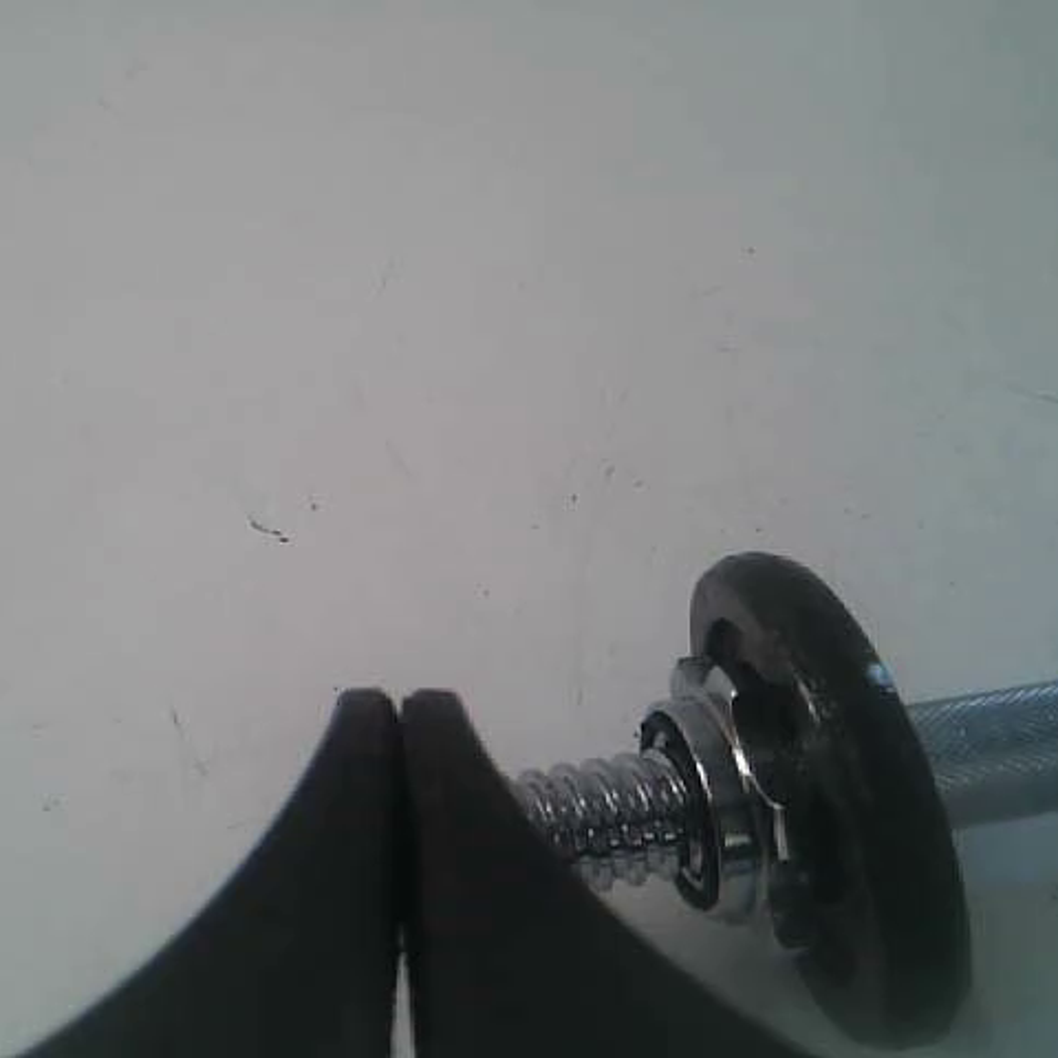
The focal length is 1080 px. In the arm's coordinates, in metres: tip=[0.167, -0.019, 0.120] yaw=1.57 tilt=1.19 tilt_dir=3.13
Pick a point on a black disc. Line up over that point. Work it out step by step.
Black disc: at (838, 805)
Spot straight below the gripper: below the picture
Gap right in the picture ≈ 0.072 m
Gap up in the picture ≈ 0.026 m
Picture right, in the arm's axes = (cos(yaw), sin(yaw)) = (cos(1.57), sin(1.57)) = (0.001, 1.000)
Picture up, in the arm's axes = (-sin(yaw), cos(yaw)) = (-1.000, 0.001)
Move = gap right · picture right + gap up · picture up = 0.072 · (0.001, 1.000) + 0.026 · (-1.000, 0.001) = (-0.026, 0.072) m
Goal = tip + move = (0.167, -0.019) + (-0.026, 0.072) = (0.141, 0.053) m
Length of the move = √((-0.026)² + 0.072²) = 0.077 m
Lined up to begin with (within 0.02 m)? 0.077 ≥ 0.02, so no
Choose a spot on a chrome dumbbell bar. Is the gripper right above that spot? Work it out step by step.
Chrome dumbbell bar: at (609, 805)
Spot straight below the gripper: below the picture
Gap right in the picture ≈ 0.042 m
Gap up in the picture ≈ 0.040 m
Picture right, in the arm's axes = (cos(yaw), sin(yaw)) = (cos(1.57), sin(1.57)) = (0.001, 1.000)
Picture up, in the arm's axes = (-sin(yaw), cos(yaw)) = (-1.000, 0.001)
Move = gap right · picture right + gap up · picture up = 0.042 · (0.001, 1.000) + 0.040 · (-1.000, 0.001) = (-0.040, 0.042) m
Goal = tip + move = (0.167, -0.019) + (-0.040, 0.042) = (0.127, 0.023) m
Length of the move = √((-0.040)² + 0.042²) = 0.058 m
Lined up (within 0.02 m)? 0.058 ≥ 0.02, so no
